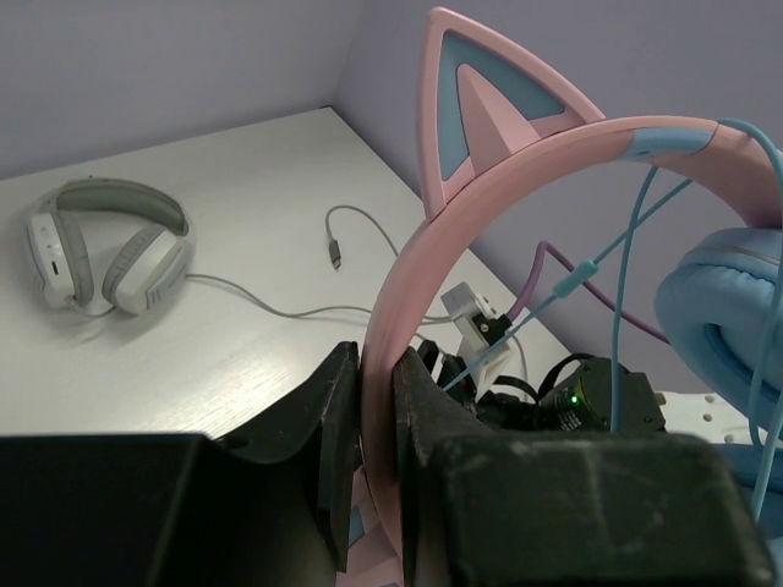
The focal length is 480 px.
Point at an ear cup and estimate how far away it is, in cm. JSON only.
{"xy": [142, 239], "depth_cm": 53.6}
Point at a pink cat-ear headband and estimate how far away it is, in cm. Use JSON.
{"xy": [507, 127], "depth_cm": 12.0}
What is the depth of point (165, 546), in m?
0.03
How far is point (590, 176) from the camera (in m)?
0.71
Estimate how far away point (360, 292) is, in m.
0.73
